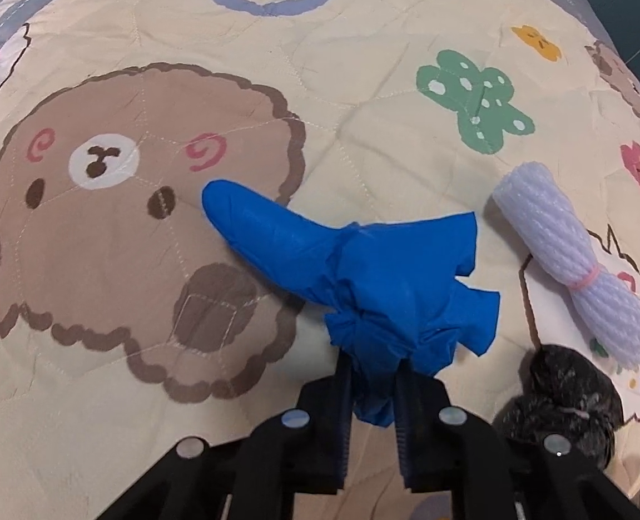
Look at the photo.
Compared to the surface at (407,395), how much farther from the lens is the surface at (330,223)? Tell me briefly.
Something like 8.0 centimeters.
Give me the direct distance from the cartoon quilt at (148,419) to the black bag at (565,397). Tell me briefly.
My estimate is 19.2 centimeters.
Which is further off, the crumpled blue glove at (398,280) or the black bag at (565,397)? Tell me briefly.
It's the black bag.
